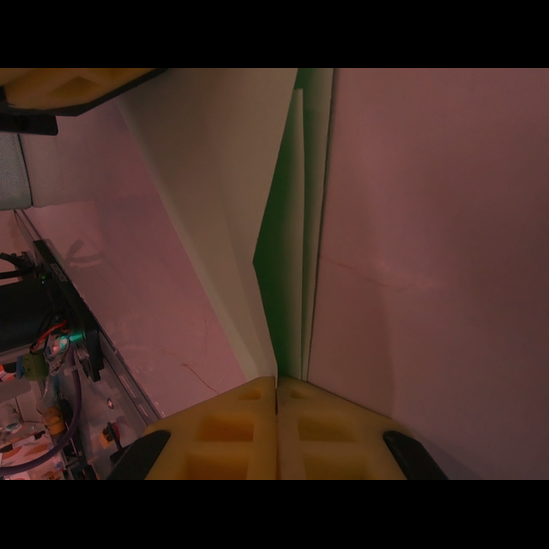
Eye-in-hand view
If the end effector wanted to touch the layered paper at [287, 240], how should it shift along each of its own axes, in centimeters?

Shift 0.2 centimeters right, 4.5 centimeters up and 0.4 centimeters forward.

